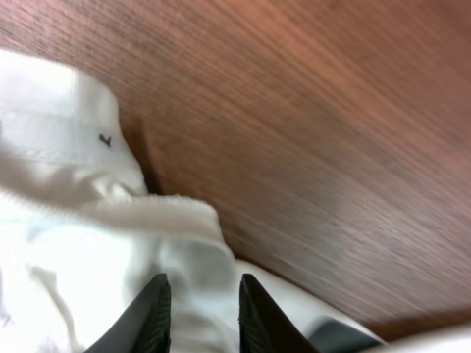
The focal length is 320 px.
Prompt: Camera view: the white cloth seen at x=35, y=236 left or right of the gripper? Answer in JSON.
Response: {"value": "left"}

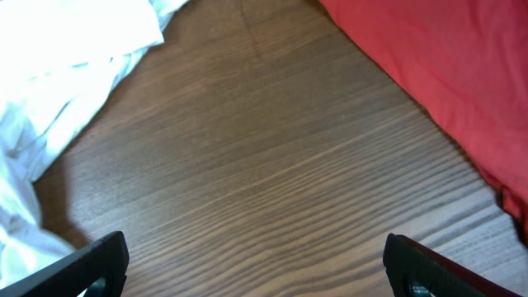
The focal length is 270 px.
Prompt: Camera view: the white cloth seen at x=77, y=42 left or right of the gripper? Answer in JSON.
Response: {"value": "left"}

